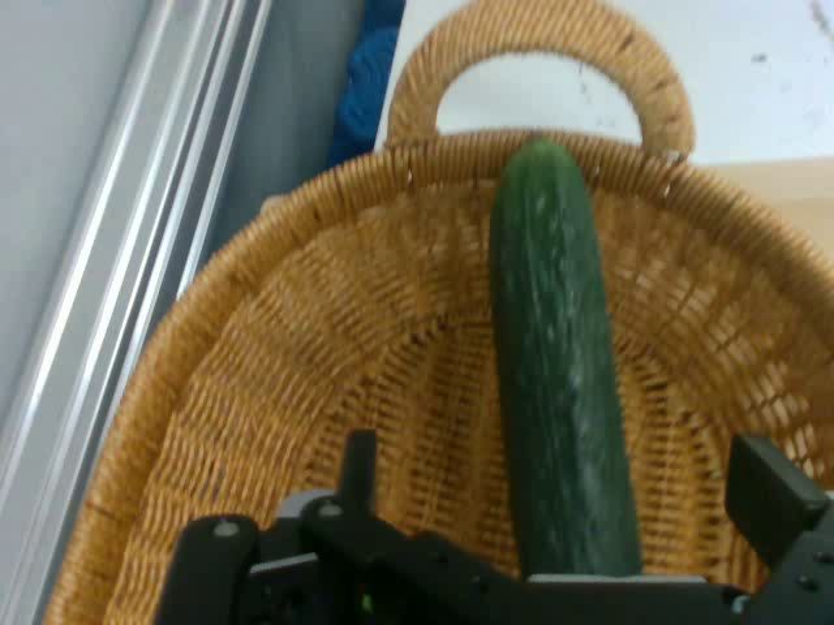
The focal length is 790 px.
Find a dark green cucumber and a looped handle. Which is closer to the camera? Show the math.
Dark green cucumber: pixel (571, 498), depth ≈ 21.9 cm
Looped handle: pixel (580, 29), depth ≈ 24.3 cm
Comparison: 21.9 < 24.3
Closer to the camera: dark green cucumber
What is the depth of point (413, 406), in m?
0.336
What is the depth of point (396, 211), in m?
0.312
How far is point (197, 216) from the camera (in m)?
0.522
